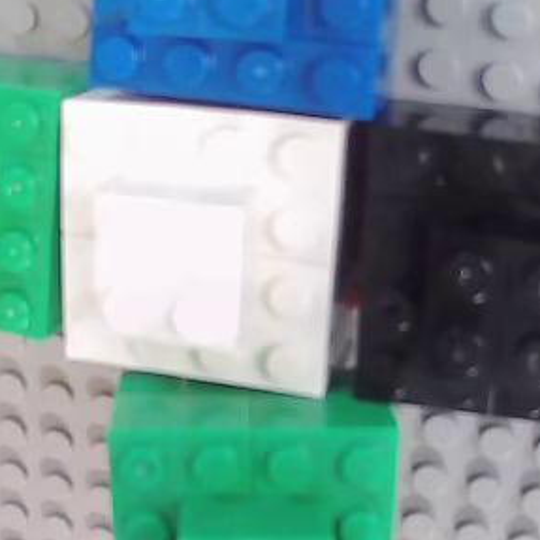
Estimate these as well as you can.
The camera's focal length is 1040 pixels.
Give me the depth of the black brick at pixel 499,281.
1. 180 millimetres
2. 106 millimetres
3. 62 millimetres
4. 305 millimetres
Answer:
2. 106 millimetres
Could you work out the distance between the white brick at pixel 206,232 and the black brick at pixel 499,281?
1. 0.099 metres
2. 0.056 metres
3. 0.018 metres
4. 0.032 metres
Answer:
4. 0.032 metres
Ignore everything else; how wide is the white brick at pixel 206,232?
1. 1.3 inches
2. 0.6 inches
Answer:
1. 1.3 inches
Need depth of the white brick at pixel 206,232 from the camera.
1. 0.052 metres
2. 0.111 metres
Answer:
2. 0.111 metres
